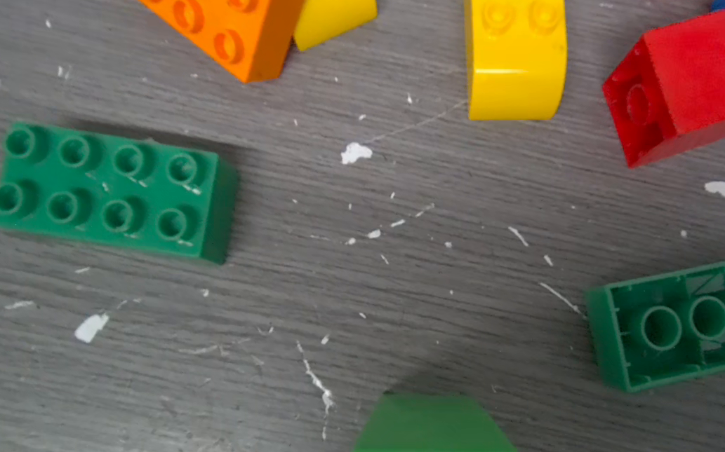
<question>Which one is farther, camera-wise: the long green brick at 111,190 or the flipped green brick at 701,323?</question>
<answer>The long green brick</answer>
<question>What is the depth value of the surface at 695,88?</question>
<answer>13.3 centimeters</answer>
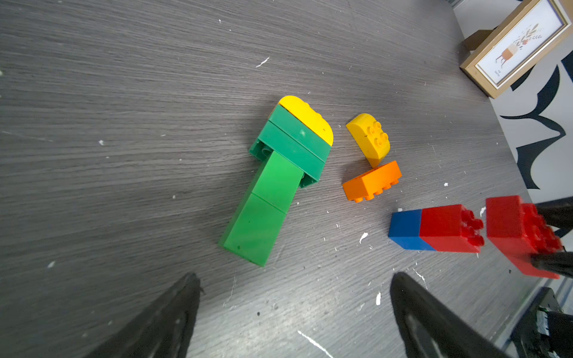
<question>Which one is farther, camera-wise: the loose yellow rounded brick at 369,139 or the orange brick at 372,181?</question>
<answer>The loose yellow rounded brick</answer>
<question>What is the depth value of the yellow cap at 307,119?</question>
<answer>18.4 centimeters</answer>
